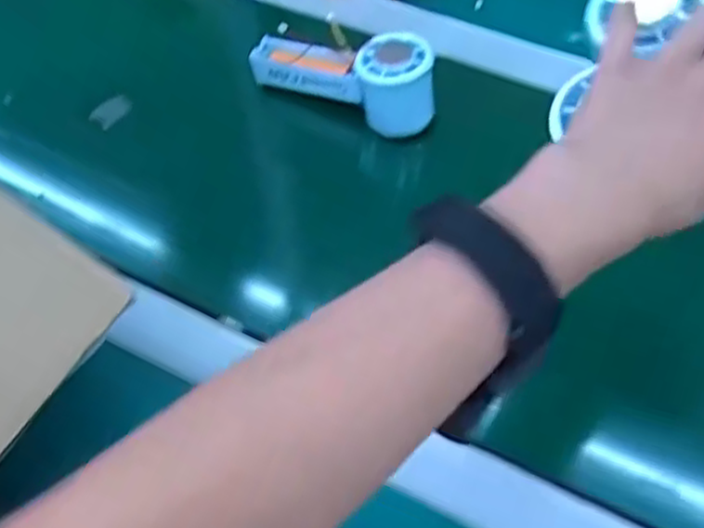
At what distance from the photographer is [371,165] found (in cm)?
63.6

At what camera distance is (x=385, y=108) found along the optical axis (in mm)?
578

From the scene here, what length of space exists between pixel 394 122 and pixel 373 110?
1.9cm

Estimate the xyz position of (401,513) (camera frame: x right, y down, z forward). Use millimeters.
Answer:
(31, 158, 472)

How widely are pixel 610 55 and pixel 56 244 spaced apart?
0.27m

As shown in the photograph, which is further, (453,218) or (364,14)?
(364,14)

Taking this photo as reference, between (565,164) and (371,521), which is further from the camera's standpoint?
(371,521)

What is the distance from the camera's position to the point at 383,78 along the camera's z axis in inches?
21.58

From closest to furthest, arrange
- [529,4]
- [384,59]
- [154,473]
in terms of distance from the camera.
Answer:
[154,473] → [384,59] → [529,4]

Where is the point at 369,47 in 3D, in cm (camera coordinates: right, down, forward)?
(1.3, -16.4, 56.5)

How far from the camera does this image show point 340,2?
0.71m

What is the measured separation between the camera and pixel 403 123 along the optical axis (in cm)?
58.7

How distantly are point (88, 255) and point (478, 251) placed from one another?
0.657ft

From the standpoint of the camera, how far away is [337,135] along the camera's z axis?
2.122ft

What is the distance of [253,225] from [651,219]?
2.279ft

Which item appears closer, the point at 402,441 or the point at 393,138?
the point at 402,441

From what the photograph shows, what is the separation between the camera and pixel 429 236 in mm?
280

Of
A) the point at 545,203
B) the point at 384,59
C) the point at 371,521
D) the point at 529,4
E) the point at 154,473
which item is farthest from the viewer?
the point at 529,4

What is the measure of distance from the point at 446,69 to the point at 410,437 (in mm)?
386

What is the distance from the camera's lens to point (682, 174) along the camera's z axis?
30.5 cm

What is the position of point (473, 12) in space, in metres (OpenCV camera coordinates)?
(0.111, -0.231, 0.685)

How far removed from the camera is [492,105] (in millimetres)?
586

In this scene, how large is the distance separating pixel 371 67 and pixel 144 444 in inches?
15.50
